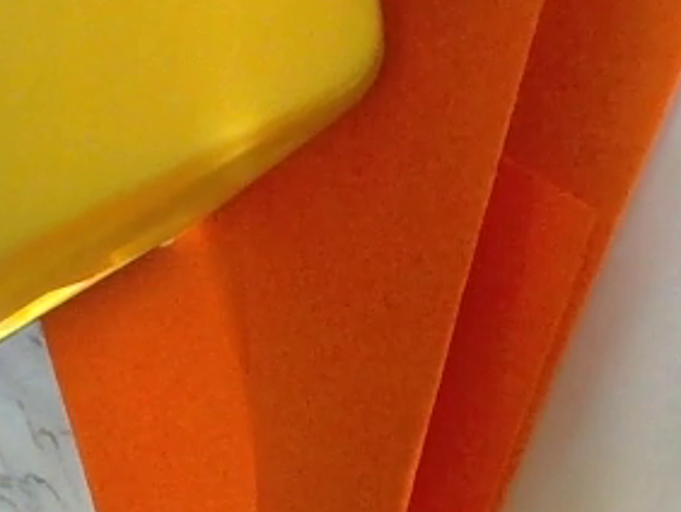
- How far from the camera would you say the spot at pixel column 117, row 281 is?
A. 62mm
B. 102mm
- B
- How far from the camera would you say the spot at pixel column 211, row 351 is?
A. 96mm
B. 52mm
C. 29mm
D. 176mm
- A
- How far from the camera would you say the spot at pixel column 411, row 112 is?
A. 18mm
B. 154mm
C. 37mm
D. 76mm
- D
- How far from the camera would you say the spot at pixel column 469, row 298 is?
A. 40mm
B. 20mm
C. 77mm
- C
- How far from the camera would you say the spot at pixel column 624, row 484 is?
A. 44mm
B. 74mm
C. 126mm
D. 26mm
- B
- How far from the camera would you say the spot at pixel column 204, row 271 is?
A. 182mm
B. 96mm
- B
